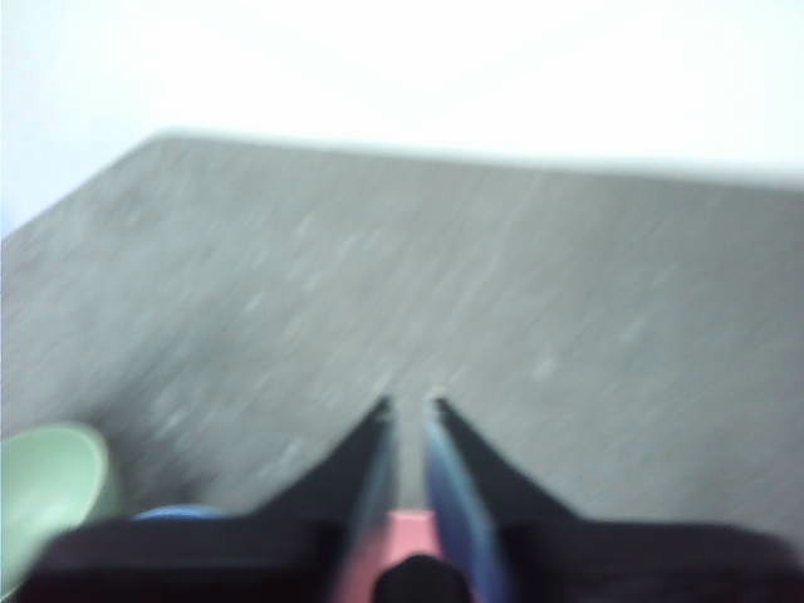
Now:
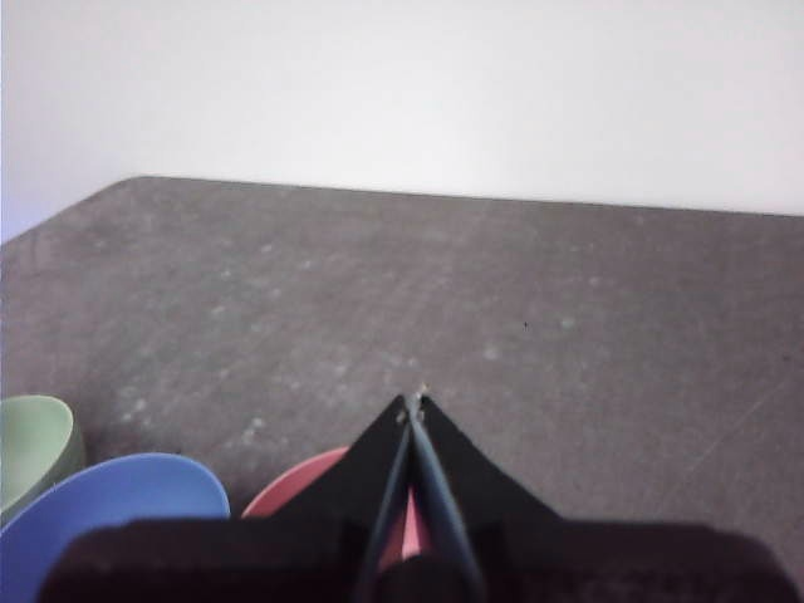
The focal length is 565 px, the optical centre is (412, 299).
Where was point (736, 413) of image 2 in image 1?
out of view
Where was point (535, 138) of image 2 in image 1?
[600, 99]
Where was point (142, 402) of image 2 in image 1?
[176, 416]
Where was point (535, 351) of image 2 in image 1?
[593, 369]
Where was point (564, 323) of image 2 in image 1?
[626, 334]
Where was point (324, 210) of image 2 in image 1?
[362, 178]
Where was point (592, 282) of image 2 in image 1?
[659, 280]
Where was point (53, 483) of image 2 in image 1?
hidden
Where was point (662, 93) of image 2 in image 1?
[756, 51]
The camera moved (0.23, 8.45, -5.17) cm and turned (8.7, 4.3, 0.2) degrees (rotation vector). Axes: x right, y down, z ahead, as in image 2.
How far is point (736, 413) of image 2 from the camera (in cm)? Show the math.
In image 1: out of view, so can't triangulate
Depth ≈ 44.9 cm
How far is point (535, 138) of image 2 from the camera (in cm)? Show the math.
In image 1: (600, 99)
Lens distortion: small
Without the rotation = (600, 99) rotated by (-8.7, -4.3, -0.2) degrees = (547, 194)
Disparity in y = 194 - 138 = 56 px
Pixels from centre = 194 - 299 = -105 px
Depth = (focal length * move down - pixels from centre * move ahead) / disparity = (565 * 8.45 - (-105) * (-5.17)) / 56 = (4774.25 - 542.85) / 56 = 4231.4 / 56 = 75.6 cm
